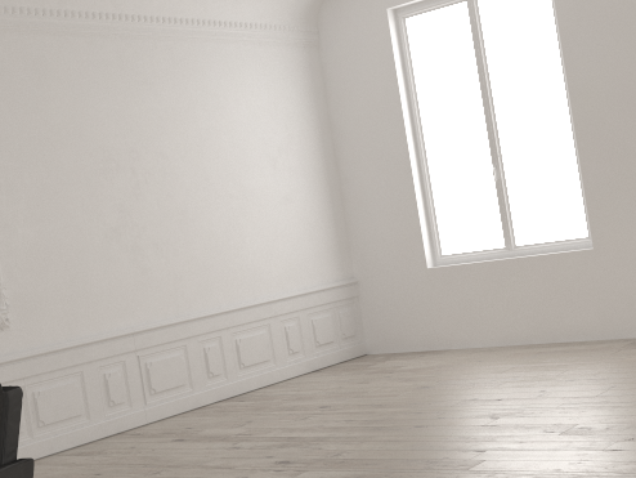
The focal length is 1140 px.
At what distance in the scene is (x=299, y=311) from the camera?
11.2 m

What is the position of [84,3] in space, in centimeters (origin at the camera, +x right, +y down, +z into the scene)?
(-194, -195, 933)

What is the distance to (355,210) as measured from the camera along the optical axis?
39.1 ft

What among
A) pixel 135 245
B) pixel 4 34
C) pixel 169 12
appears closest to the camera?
pixel 4 34

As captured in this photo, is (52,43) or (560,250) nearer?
(52,43)

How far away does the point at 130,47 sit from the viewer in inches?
384

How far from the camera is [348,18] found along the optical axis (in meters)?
11.7

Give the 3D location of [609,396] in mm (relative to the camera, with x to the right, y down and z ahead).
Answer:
(1919, 1037, 7660)

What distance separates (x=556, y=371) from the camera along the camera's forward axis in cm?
901

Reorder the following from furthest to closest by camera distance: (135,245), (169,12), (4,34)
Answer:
(169,12) → (135,245) → (4,34)

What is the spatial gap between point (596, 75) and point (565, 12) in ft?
2.11

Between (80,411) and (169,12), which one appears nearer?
(80,411)

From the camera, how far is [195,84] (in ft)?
34.0

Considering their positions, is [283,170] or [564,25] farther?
[283,170]

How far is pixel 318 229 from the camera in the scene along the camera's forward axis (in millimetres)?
11602

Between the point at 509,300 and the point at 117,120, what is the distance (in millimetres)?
4107

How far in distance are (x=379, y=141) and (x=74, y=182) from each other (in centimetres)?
369

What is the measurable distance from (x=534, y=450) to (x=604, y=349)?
12.0 feet

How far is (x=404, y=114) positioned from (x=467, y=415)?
449 cm

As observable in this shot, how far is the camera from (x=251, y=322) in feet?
34.7

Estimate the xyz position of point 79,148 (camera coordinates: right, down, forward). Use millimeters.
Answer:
(-1942, -734, 9150)

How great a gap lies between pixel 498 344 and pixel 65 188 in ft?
14.8

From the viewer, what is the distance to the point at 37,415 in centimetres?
850
